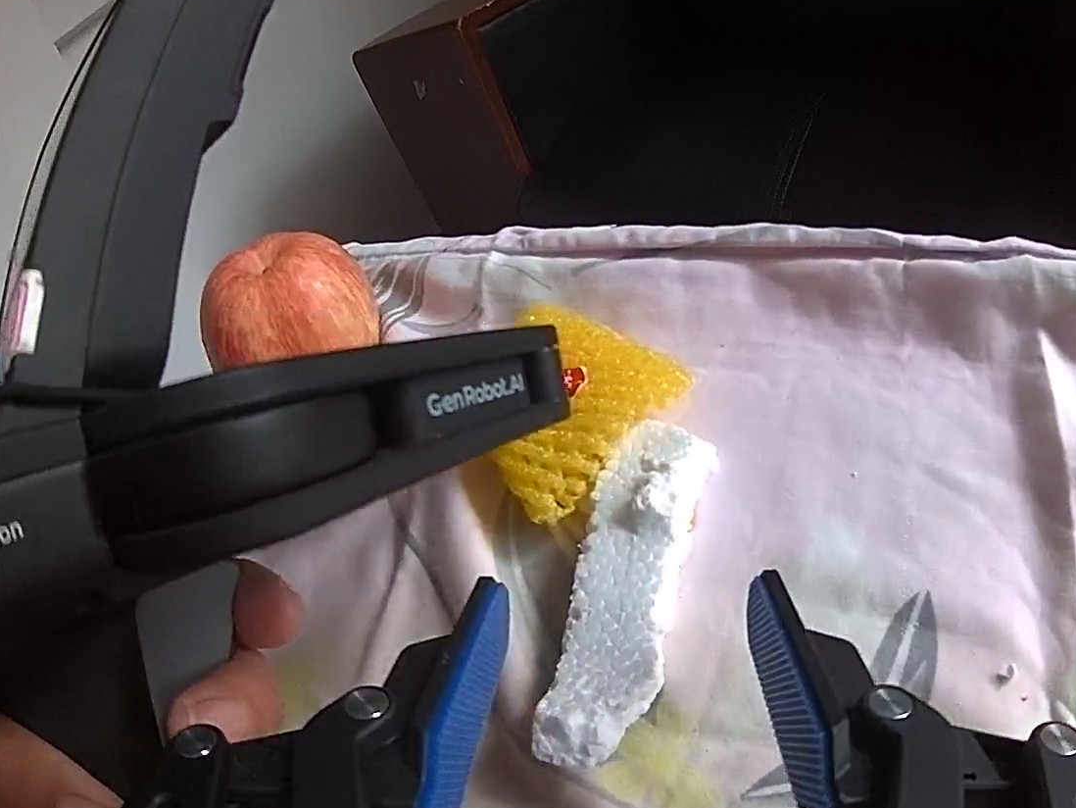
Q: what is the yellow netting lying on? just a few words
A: a pale patterned cloth
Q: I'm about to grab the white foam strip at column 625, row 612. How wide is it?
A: To fit around the white foam strip at column 625, row 612, the fingers should spread 2.6 cm.
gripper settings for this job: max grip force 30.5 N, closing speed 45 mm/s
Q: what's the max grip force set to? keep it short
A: 30.5 N
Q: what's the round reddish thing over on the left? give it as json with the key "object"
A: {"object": "apple"}
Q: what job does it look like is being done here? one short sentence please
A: a gripper seems to be reaching to pick up a piece of white foam.
